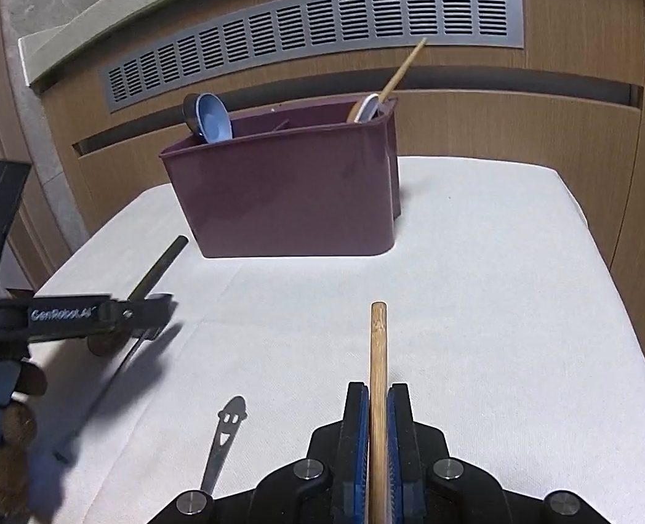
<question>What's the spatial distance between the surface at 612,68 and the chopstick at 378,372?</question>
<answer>~0.428 meters</answer>
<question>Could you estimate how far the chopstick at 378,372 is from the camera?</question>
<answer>~0.124 meters</answer>
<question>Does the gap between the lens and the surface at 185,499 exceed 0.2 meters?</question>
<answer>No</answer>
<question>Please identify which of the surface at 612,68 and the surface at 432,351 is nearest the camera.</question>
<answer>The surface at 432,351</answer>
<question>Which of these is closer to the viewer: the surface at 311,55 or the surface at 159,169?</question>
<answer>The surface at 311,55</answer>
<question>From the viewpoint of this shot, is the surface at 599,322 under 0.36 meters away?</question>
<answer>Yes</answer>
